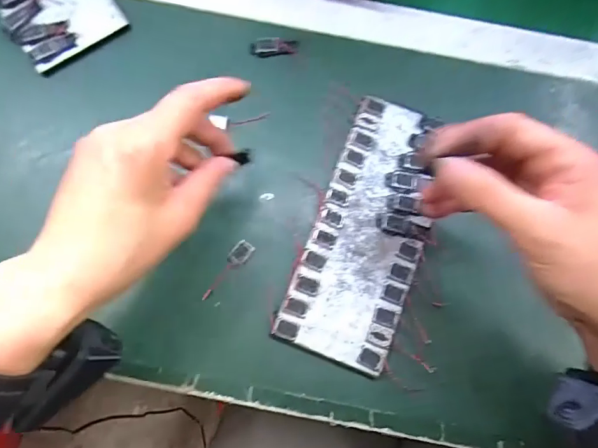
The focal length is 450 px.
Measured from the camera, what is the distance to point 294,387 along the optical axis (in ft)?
1.012

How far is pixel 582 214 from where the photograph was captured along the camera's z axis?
0.716 feet

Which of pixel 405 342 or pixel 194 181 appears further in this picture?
pixel 405 342

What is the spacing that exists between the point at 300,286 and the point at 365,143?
0.123 m

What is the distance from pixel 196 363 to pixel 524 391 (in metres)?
0.227

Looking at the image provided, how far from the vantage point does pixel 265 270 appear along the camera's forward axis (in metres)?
0.326

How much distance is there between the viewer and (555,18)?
1.525ft

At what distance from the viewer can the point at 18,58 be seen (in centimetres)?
35.4

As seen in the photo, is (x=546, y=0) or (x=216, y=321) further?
(x=546, y=0)

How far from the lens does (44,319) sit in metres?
0.209

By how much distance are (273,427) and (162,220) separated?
26.5 cm

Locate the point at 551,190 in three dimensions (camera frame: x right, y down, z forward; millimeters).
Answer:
(128, -17, 226)

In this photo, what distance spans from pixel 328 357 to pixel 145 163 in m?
0.182

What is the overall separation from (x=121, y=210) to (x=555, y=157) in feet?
0.707

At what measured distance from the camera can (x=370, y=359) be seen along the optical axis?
1.015ft

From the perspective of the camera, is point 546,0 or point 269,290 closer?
point 269,290

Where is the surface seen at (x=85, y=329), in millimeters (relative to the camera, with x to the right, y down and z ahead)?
(-125, 62, 263)

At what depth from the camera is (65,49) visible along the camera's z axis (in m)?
0.361

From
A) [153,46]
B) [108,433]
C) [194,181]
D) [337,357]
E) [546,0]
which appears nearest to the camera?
[194,181]

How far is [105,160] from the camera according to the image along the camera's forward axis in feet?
0.710

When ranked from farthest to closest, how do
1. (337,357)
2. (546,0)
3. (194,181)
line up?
1. (546,0)
2. (337,357)
3. (194,181)

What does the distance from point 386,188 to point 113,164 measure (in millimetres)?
201

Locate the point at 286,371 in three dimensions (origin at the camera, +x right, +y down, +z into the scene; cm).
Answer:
(-0.8, 10.3, 31.1)
